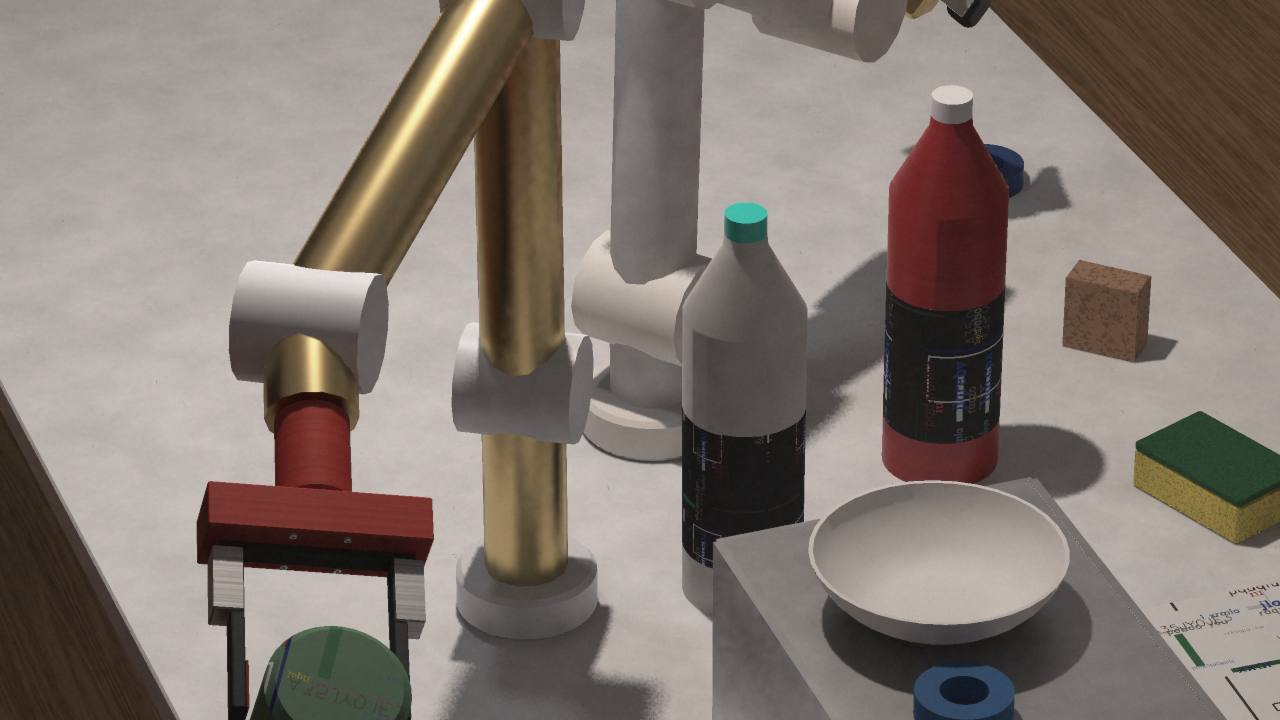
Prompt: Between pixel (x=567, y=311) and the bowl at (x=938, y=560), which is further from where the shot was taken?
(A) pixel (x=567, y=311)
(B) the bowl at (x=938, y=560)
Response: (A)

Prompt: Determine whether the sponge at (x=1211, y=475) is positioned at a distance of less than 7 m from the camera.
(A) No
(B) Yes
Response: (B)

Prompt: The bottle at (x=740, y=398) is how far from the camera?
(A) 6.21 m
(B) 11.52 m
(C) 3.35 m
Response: (C)

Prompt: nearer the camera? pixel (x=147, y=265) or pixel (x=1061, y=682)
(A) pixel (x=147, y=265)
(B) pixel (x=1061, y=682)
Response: (B)

